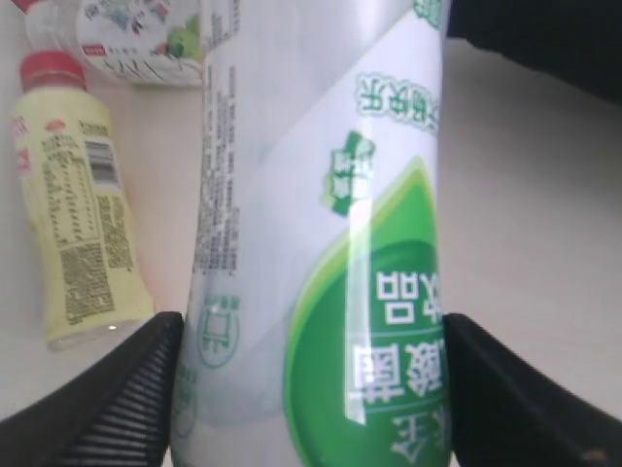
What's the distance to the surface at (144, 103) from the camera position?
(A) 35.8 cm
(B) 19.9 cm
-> (A)
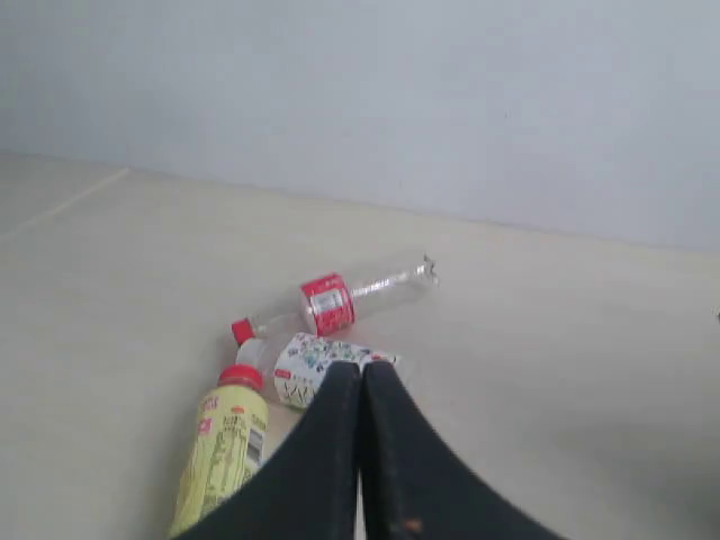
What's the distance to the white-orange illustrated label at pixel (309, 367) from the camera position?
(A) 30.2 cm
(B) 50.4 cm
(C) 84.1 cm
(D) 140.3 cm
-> (B)
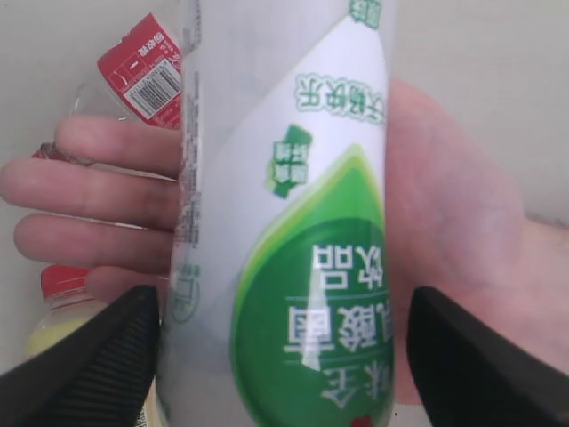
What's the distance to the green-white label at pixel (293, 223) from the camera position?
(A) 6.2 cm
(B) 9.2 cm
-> (B)
